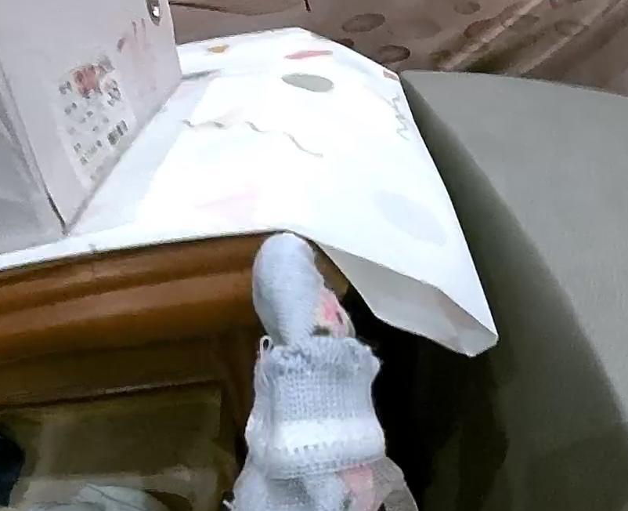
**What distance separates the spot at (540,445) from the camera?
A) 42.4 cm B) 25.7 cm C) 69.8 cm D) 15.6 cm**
D) 15.6 cm

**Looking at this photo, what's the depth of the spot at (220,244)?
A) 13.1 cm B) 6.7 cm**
A) 13.1 cm

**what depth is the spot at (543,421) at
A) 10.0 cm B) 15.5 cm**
B) 15.5 cm

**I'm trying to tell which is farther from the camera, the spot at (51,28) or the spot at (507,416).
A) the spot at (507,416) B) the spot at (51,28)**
A) the spot at (507,416)

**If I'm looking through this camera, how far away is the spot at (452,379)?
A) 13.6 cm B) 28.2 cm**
B) 28.2 cm

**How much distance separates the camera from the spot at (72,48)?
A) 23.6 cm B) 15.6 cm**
B) 15.6 cm

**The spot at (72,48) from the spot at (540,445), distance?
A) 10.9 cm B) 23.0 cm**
B) 23.0 cm

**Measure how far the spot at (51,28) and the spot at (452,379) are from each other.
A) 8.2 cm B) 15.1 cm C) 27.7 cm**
C) 27.7 cm

